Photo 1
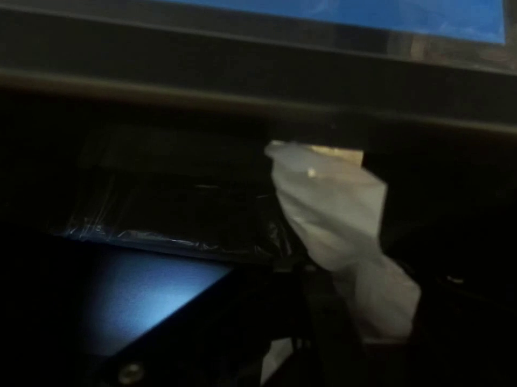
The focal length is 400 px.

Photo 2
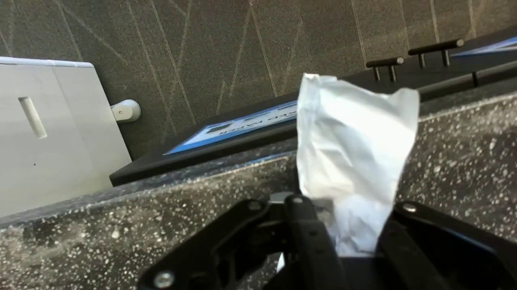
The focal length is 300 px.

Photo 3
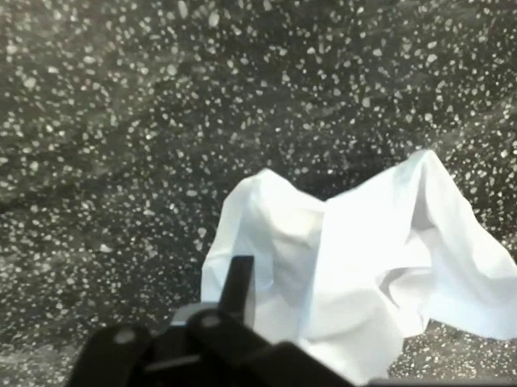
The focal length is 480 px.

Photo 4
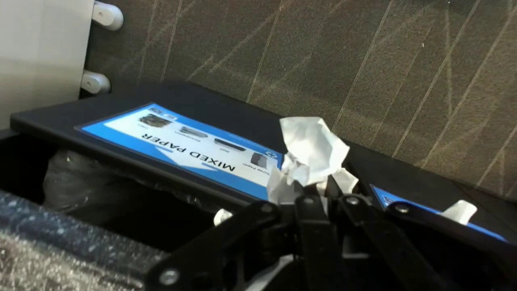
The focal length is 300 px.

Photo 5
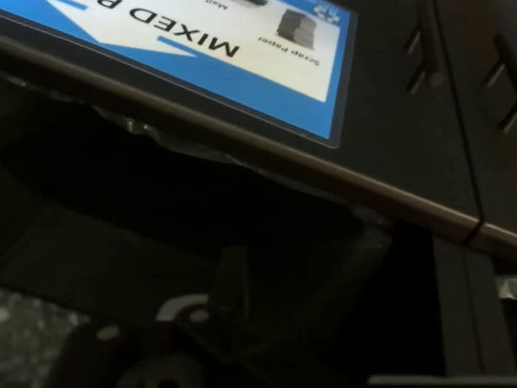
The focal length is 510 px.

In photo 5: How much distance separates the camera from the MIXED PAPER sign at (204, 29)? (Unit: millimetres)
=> About 342 mm
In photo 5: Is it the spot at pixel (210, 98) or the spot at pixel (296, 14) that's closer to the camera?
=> The spot at pixel (210, 98)
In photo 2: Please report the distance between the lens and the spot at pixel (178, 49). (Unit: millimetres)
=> About 1002 mm
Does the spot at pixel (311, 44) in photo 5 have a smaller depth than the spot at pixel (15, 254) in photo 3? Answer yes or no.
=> No
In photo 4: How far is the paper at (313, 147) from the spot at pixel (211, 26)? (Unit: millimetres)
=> About 912 mm
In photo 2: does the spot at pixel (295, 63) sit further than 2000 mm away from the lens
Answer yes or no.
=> No
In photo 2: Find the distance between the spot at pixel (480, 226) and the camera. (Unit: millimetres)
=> About 180 mm
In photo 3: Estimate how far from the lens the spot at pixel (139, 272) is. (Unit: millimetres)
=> About 209 mm
